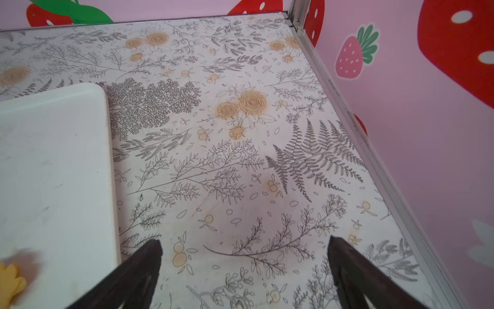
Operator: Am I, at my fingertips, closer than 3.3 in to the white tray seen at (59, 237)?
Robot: No
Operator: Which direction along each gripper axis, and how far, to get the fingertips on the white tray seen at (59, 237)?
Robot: 7.2 in left, 2.3 in down, 2.0 in forward
